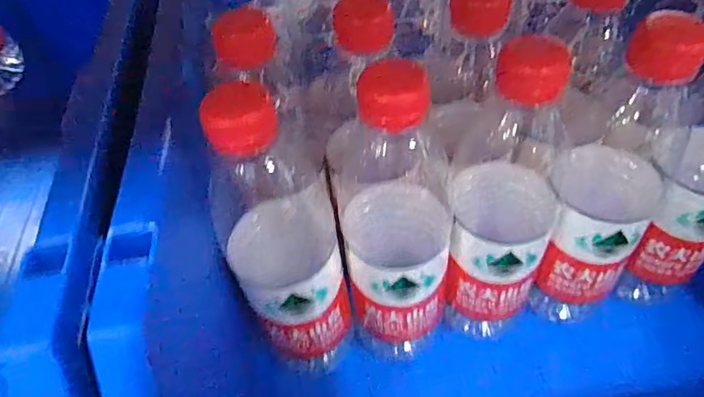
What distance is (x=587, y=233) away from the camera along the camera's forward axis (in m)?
0.29

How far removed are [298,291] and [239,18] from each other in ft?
0.48

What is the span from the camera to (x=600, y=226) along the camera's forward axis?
0.29 metres

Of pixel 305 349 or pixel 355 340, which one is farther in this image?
pixel 355 340

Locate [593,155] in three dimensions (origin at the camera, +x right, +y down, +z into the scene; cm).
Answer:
(14.9, -2.7, 30.9)

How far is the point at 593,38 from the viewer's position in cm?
29.2

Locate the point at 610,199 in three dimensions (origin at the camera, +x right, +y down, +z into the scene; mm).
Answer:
(159, 1, 307)

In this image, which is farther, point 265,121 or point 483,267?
point 483,267

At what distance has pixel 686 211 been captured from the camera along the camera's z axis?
0.994 ft

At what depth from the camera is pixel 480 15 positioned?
272 mm

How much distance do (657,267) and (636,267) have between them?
0.01 metres

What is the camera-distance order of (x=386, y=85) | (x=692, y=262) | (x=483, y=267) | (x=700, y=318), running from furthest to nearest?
(x=700, y=318), (x=692, y=262), (x=483, y=267), (x=386, y=85)

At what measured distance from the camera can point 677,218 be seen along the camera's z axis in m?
0.31

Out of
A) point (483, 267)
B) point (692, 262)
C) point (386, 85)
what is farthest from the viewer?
point (692, 262)

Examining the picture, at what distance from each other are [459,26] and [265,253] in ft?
0.57

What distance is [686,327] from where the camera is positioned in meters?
0.39

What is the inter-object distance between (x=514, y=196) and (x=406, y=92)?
4.84 inches

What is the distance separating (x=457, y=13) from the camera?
27.7cm

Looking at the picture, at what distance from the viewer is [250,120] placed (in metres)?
0.22

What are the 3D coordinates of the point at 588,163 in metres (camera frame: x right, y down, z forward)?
(0.146, -0.022, 0.310)

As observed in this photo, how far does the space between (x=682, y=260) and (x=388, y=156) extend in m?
0.23

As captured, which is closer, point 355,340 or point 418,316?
point 418,316

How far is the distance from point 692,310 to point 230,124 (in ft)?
1.20
